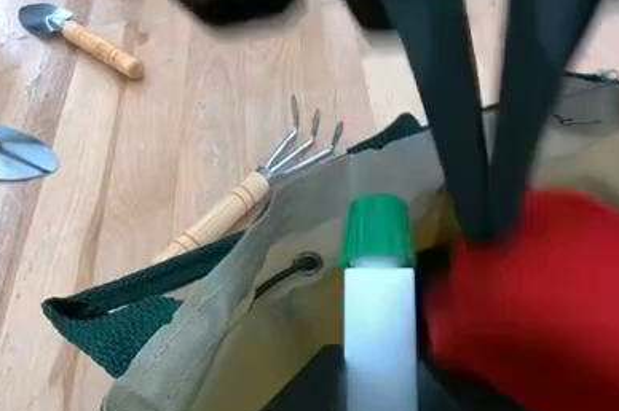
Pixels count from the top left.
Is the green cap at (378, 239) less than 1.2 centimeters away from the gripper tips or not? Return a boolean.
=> false
